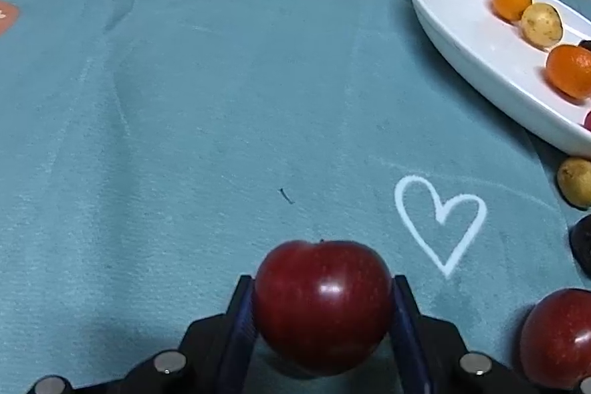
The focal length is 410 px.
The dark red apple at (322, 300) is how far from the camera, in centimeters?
9.4cm.
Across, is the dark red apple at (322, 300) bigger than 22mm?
Yes.
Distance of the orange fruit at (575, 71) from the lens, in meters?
0.237m.
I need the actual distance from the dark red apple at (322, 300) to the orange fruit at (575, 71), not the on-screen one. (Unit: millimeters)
249mm.
